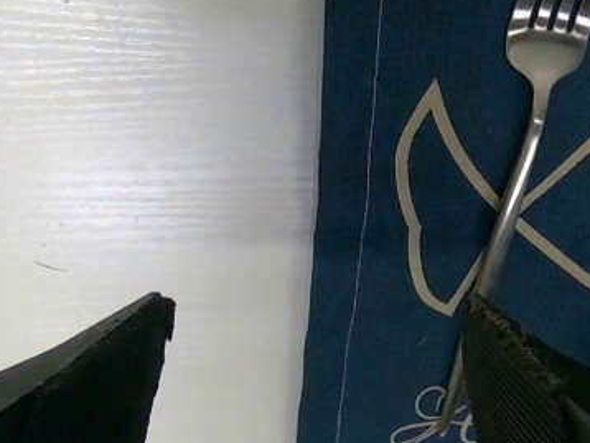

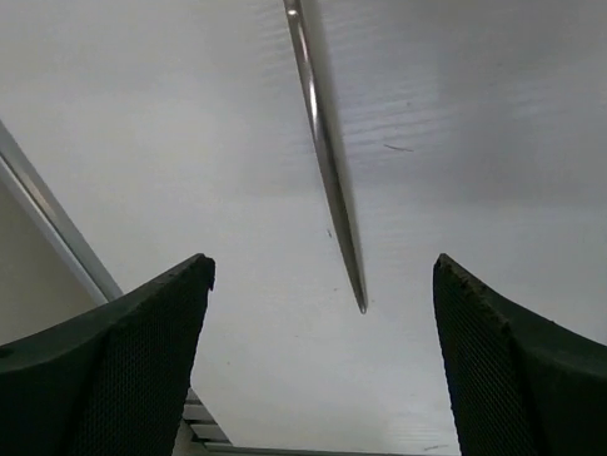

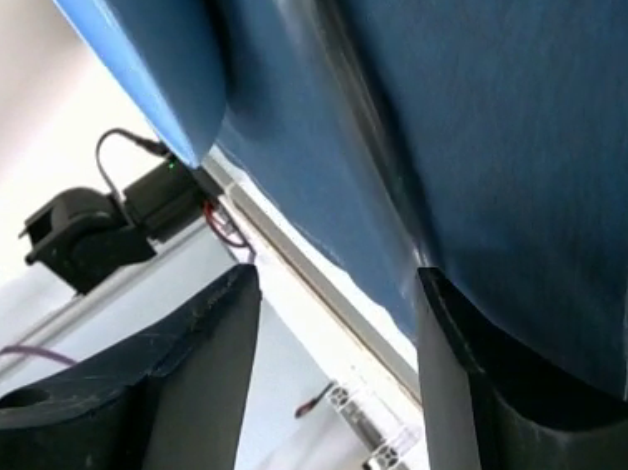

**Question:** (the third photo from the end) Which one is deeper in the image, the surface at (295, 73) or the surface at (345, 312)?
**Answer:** The surface at (345, 312) lies farther out.

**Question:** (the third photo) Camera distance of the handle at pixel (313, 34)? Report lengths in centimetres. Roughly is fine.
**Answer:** Somewhere near 11 cm.

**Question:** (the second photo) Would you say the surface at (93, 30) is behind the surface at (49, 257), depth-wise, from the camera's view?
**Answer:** Nope

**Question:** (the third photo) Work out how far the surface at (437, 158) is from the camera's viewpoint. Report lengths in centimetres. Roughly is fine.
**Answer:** I'd say 11 cm.

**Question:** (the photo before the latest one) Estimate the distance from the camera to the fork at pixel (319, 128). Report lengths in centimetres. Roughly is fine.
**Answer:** Close to 19 cm.

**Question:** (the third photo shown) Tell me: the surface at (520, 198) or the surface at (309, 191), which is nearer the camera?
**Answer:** The surface at (520, 198) is the nearer one.

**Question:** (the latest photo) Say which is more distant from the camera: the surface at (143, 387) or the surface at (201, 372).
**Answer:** That's the surface at (201, 372).

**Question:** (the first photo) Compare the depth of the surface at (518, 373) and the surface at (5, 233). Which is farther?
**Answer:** That's the surface at (5, 233).

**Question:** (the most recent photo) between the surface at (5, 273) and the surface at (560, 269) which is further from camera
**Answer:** It would be the surface at (5, 273).

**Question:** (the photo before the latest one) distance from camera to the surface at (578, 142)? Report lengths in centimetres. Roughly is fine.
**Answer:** Looks like 17 cm.

